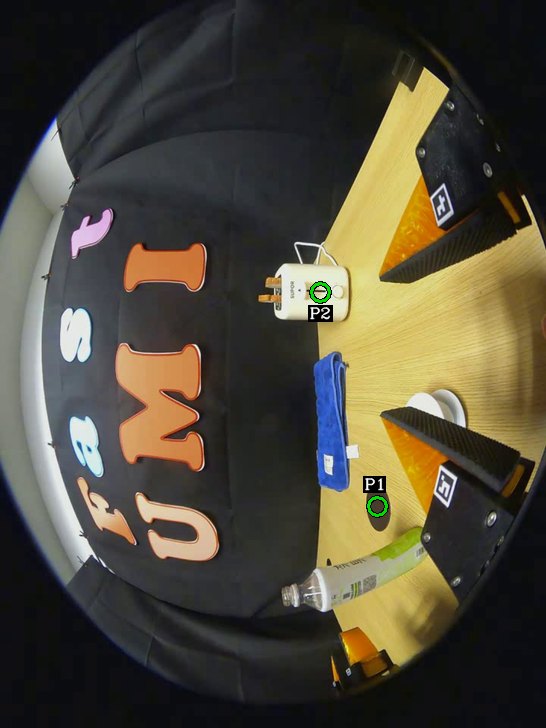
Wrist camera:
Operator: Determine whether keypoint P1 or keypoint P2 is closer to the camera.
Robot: keypoint P1
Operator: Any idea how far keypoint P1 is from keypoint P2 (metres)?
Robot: 0.466
